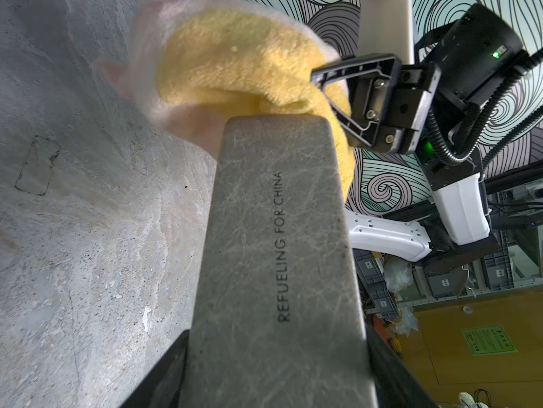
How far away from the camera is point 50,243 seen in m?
0.193

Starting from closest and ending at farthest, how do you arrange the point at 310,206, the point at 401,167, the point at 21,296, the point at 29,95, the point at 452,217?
the point at 310,206 < the point at 21,296 < the point at 29,95 < the point at 452,217 < the point at 401,167

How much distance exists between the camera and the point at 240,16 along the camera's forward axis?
124 millimetres

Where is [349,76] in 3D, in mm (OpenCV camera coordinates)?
(55, -84, 161)

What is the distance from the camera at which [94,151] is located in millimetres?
251

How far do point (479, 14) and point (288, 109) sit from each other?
21.0 cm

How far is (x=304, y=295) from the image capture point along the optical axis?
0.323ft

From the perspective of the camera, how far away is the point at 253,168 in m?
0.130

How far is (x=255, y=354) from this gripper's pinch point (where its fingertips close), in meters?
0.011

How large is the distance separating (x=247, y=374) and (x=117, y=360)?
18.5 centimetres

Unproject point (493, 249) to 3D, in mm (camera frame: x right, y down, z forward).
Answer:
(381, 73, 379)

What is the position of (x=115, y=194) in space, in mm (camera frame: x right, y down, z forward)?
(-168, -10, 252)

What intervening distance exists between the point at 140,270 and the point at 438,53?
36.5 cm

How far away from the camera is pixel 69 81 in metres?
0.257

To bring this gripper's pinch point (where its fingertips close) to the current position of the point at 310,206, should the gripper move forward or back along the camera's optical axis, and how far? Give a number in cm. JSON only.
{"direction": "forward", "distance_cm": 2.4}

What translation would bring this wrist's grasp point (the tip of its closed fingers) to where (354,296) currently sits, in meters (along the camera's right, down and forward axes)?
(0.033, -0.015, 0.003)

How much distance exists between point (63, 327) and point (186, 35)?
0.218 metres

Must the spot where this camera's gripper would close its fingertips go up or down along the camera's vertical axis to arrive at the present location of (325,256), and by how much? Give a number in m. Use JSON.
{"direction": "up", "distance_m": 0.029}

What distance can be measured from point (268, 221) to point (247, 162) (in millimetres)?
37

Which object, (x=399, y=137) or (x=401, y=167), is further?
(x=401, y=167)

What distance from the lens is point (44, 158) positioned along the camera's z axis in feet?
0.694

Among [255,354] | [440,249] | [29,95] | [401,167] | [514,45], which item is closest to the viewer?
[255,354]

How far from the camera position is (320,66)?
147 mm

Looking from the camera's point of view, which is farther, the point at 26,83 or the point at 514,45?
the point at 26,83

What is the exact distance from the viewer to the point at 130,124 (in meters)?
0.302

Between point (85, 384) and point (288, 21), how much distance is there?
0.282 metres

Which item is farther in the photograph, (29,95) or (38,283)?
(29,95)
